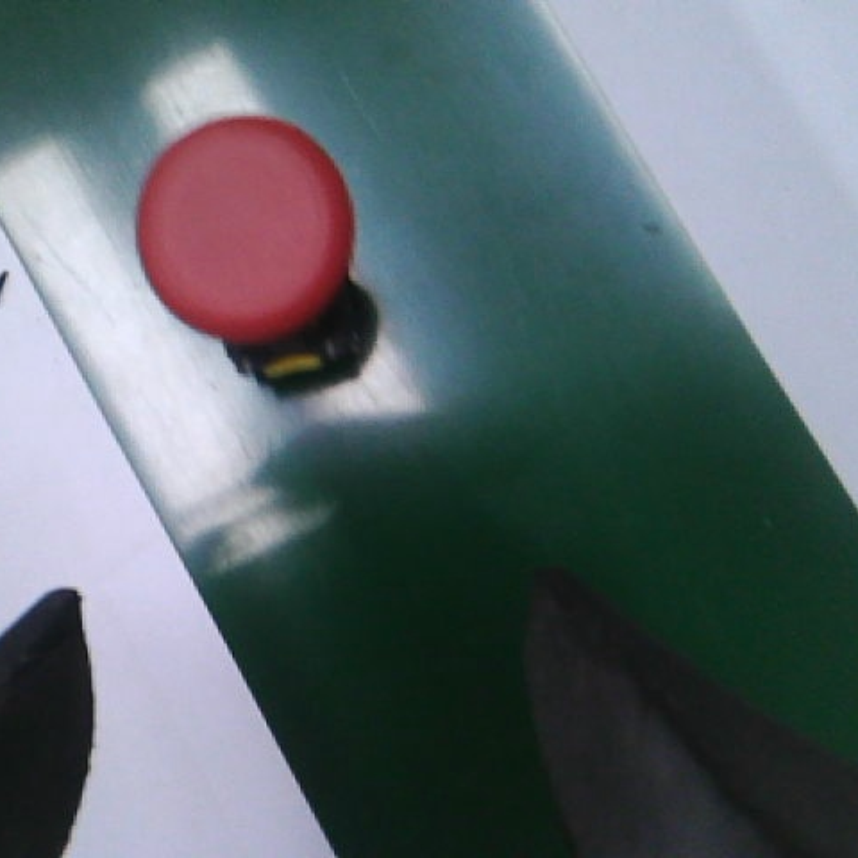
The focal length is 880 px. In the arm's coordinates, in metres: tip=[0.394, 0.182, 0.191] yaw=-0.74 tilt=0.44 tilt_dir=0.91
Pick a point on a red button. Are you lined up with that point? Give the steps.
Red button: at (243, 204)
Spot straight below the gripper: (333, 571)
Gap right in the picture ≈ -0.013 m
Gap up in the picture ≈ 0.067 m
Picture right, in the arm's axes = (cos(yaw), sin(yaw)) = (cos(-0.74), sin(-0.74)) = (0.738, -0.674)
Picture up, in the arm's axes = (-sin(yaw), cos(yaw)) = (0.674, 0.738)
Move = gap right × picture right + gap up × picture up = -0.013 × (0.738, -0.674) + 0.067 × (0.674, 0.738) = (0.036, 0.058) m
Goal = tip + move = (0.394, 0.182) + (0.036, 0.058) = (0.430, 0.240) m
Length of the move = √(0.036² + 0.058²) = 0.068 m
Lined up (within 0.02 m)? 0.068 ≥ 0.02, so no
